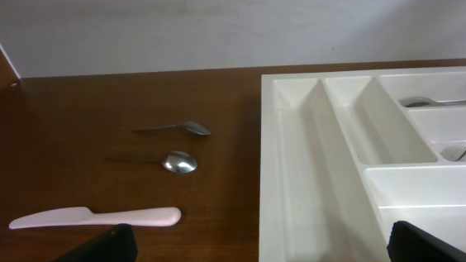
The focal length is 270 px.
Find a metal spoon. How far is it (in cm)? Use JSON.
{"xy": [178, 162], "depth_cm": 32.7}
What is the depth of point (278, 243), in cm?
19.0
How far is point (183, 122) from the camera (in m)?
0.419
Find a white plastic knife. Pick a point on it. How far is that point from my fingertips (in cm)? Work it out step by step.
Where the fingertips would meet: at (261, 237), depth: about 9.5 cm
White plastic knife: at (69, 216), depth: about 27.9 cm
Ahead = object depth - fingertip depth = 27.9 - 9.5 = 18.4 cm
Right of the fingertips: about -20.4 cm
Down from the fingertips: about 4.4 cm
Distance = sqrt(ahead^2 + right^2 + down^2) = sqrt(18.4^2 + (-20.4)^2 + 4.4^2) = 27.8 cm
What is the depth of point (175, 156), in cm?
33.0
